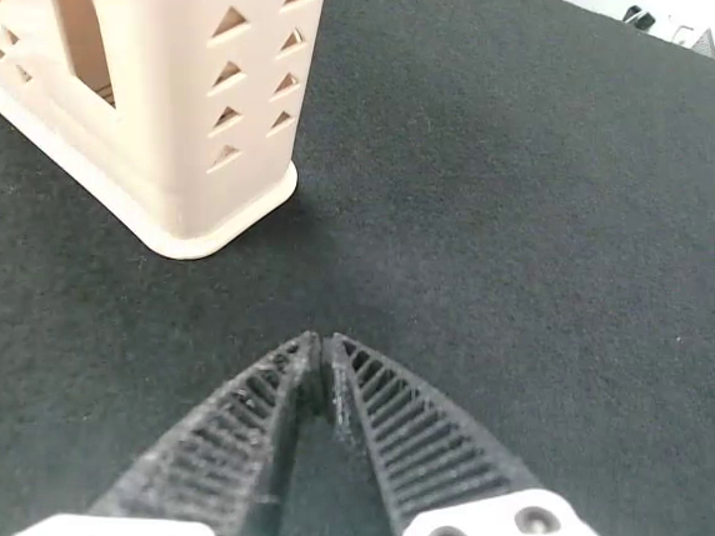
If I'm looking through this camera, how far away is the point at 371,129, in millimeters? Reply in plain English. The point at 371,129 lies at roughly 247 millimeters from the camera.
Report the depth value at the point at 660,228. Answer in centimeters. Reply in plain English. In this image, the depth of the point at 660,228 is roughly 25.7 centimeters.
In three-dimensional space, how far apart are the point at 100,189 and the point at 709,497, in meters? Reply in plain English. The actual distance between the point at 100,189 and the point at 709,497 is close to 0.235 meters.
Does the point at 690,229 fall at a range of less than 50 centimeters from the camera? yes
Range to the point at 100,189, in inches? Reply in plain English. The depth of the point at 100,189 is 7.7 inches.
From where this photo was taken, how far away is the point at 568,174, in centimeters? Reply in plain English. From the viewpoint of this photo, the point at 568,174 is 26.1 centimeters away.
